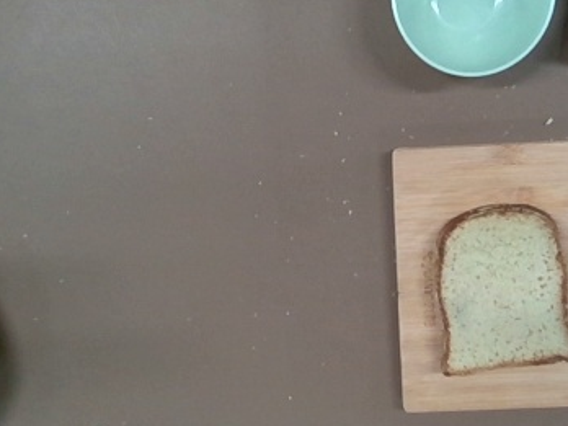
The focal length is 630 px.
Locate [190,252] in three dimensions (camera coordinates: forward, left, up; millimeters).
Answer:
(578, 81, -35)

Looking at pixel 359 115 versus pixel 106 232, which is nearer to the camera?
pixel 359 115

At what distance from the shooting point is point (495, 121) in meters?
0.51

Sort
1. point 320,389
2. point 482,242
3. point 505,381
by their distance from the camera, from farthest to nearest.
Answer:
point 320,389 > point 505,381 > point 482,242

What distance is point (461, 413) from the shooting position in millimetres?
568

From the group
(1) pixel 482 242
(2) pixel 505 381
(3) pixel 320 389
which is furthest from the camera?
(3) pixel 320 389

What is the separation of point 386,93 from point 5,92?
0.32 m

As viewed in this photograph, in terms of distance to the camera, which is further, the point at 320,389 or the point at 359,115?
the point at 320,389

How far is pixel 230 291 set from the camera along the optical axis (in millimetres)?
579

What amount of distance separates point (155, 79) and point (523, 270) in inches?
13.67

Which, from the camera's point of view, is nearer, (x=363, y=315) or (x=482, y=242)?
(x=482, y=242)

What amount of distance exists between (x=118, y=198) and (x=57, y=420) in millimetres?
229

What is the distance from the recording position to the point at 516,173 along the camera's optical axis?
50.5 centimetres

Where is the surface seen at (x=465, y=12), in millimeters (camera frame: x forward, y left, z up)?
(488, -144, 159)

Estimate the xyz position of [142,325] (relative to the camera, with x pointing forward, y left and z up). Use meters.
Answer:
(0.599, 0.127, -0.103)

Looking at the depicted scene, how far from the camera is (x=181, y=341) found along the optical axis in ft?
1.96

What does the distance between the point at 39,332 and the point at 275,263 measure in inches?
9.11

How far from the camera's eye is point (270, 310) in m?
0.58

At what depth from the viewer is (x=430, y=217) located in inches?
20.69

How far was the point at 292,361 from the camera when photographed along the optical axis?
1.914ft

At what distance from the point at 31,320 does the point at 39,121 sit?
7.23 inches

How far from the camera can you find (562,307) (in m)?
0.51

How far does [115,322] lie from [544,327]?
385mm
